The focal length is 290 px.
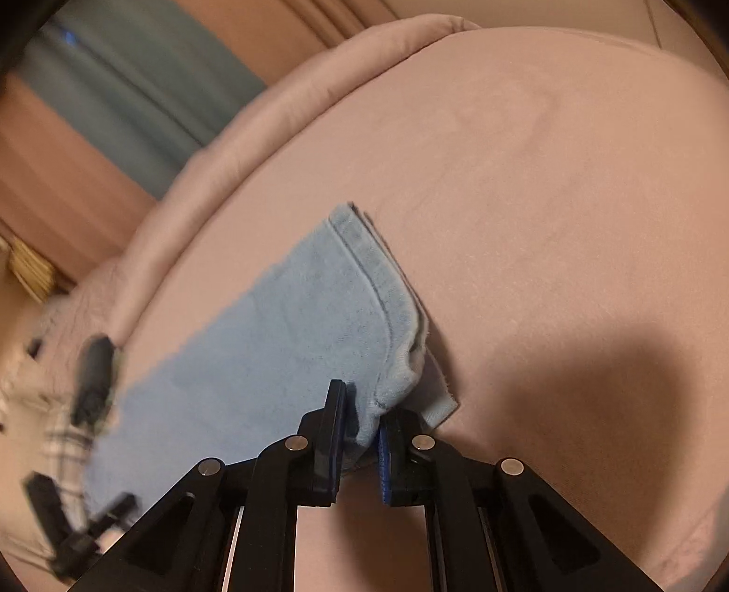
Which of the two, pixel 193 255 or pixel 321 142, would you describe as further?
pixel 193 255

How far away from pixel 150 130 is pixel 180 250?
946mm

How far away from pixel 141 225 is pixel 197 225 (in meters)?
1.03

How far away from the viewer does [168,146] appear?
100.8 cm

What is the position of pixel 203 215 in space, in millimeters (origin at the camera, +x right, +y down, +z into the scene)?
(-363, -188, 573)

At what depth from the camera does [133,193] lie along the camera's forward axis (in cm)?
108.0

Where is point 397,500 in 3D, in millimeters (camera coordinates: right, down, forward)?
(9, 55, 65)

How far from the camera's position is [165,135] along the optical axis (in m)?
0.97

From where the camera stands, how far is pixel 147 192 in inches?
43.43

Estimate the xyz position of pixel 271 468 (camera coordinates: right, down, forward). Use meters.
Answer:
(-0.025, 0.046, 0.066)

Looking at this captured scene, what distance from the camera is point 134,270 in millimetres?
606

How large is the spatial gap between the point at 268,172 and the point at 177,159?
1024 mm

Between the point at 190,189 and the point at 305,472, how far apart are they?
0.70m

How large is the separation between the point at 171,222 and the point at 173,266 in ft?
0.36

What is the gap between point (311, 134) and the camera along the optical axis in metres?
0.47

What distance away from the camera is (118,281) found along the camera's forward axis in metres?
0.96

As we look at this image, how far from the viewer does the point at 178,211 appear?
0.56 metres

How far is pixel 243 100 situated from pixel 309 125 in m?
0.88

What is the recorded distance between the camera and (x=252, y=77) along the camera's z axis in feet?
3.27
